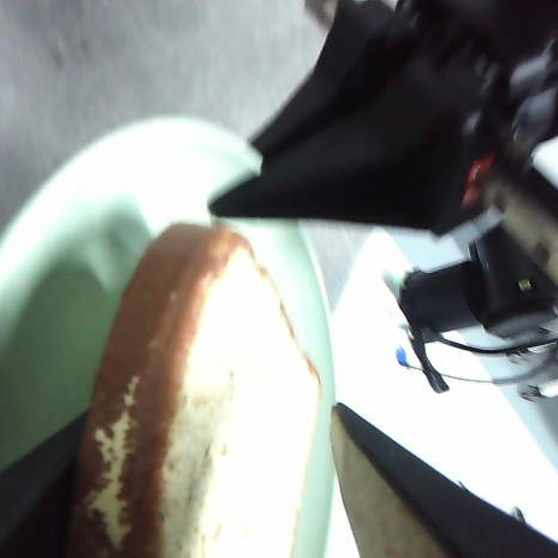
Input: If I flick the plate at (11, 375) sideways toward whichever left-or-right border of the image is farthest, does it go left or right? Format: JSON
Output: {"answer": "right"}
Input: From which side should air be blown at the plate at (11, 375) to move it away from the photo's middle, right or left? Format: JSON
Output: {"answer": "right"}
